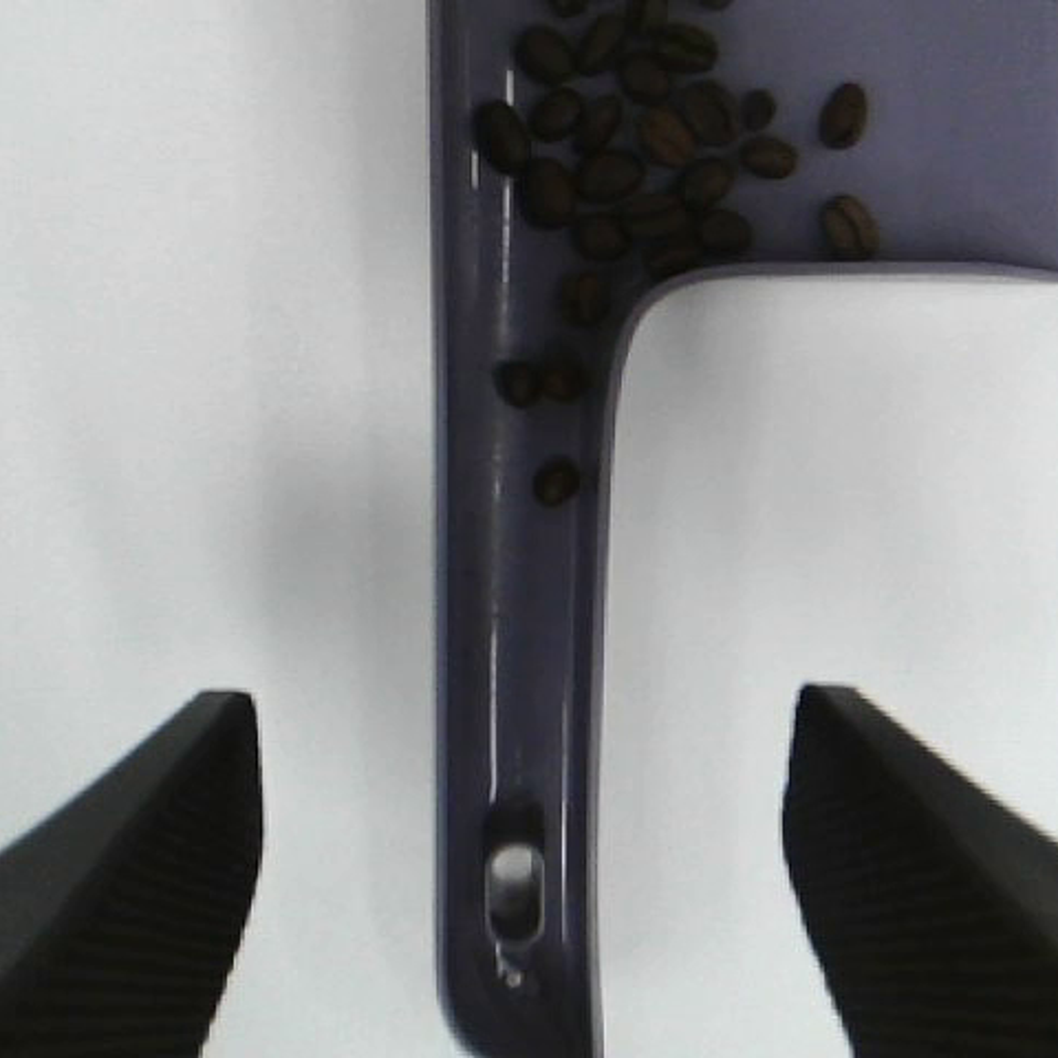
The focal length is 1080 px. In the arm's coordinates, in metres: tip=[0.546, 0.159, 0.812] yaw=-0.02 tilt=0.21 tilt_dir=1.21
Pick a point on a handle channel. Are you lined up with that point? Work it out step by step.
Handle channel: at (516, 664)
Where the gripper would land: (482, 572)
Offset right in the image ≈ 0.007 m
Offset up in the image ≈ -0.018 m
Image right, in the arm's axes = (cos(yaw), sin(yaw)) = (cos(-0.02), sin(-0.02)) = (1.000, -0.020)
Image up, in the arm's axes = (-sin(yaw), cos(yaw)) = (0.020, 1.000)
Move = offset right · image right + offset up · image up = 0.007 · (1.000, -0.020) + (-0.018) · (0.020, 1.000) = (0.007, -0.018) m
New position = tip + move = (0.546, 0.159) + (0.007, -0.018) = (0.553, 0.141) m
Distance to move = √(0.007² + (-0.018)²) = 0.019 m
Lined up (within 0.02 m)? 0.019 < 0.02, so yes
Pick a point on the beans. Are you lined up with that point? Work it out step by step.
Beans: at (662, 133)
Where the gripper would land: (482, 572)
Offset right in the image ≈ 0.030 m
Offset up in the image ≈ 0.080 m
Image right, in the arm's axes = (cos(yaw), sin(yaw)) = (cos(-0.02), sin(-0.02)) = (1.000, -0.020)
Image up, in the arm's axes = (-sin(yaw), cos(yaw)) = (0.020, 1.000)
Move = offset right · image right + offset up · image up = 0.030 · (1.000, -0.020) + 0.080 · (0.020, 1.000) = (0.032, 0.079) m
New position = tip + move = (0.546, 0.159) + (0.032, 0.079) = (0.578, 0.238) m
Distance to move = √(0.032² + 0.079²) = 0.085 m
Lined up (within 0.02 m)? 0.085 ≥ 0.02, so no
